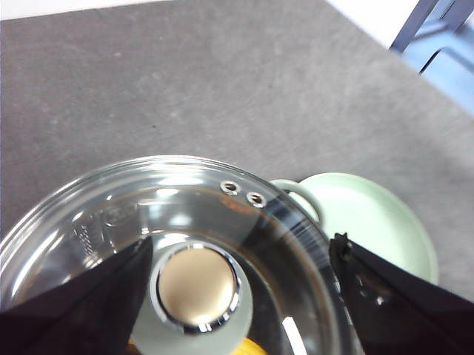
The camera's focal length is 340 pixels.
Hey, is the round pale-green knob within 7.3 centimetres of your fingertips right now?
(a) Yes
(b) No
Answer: a
